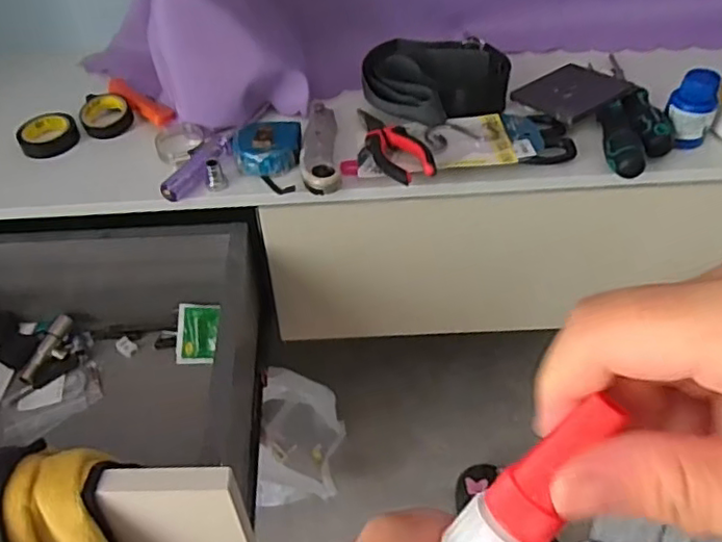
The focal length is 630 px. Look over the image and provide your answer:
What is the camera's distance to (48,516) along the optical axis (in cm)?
42.7

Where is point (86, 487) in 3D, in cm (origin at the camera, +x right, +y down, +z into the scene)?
(-19.2, 15.1, 43.2)

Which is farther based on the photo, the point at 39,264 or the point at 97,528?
the point at 39,264

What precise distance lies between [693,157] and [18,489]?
2.241ft

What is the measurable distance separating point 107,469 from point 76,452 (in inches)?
1.16

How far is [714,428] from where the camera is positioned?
14.7 centimetres

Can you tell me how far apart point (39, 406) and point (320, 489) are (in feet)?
1.234

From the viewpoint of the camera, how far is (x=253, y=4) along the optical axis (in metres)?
0.631

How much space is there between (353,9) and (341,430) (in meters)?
0.555

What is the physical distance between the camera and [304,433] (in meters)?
0.923

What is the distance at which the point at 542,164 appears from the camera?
2.070 feet

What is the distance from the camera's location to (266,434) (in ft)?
2.951

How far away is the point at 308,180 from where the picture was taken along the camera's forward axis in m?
0.602

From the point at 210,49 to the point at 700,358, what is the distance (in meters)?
0.590

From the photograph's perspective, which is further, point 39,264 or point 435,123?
point 39,264

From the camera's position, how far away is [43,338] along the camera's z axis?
706mm

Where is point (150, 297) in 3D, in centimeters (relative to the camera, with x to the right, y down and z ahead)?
(-27.3, 3.4, 79.9)

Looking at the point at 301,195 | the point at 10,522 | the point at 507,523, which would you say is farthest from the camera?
the point at 301,195

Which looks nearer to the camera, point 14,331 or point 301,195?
point 301,195

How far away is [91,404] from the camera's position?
676 millimetres

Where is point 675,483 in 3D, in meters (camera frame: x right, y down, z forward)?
(0.064, 0.044, 0.138)

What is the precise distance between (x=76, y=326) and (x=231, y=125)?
1.043 ft

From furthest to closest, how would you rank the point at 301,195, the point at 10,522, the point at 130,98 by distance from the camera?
the point at 130,98 > the point at 301,195 > the point at 10,522
